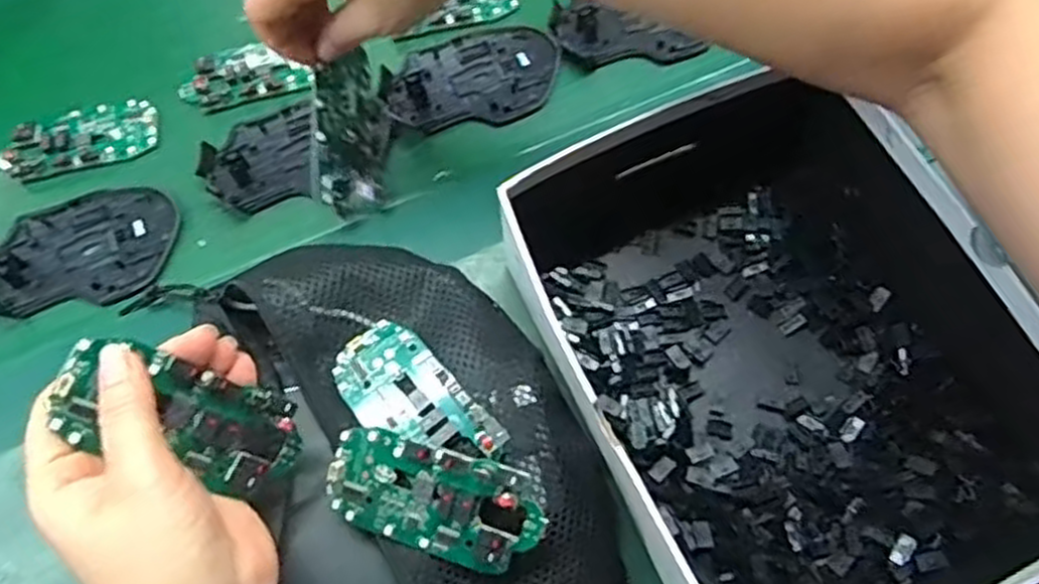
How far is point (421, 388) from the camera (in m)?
0.35
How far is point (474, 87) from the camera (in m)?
0.49
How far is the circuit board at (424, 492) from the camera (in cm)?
33.5
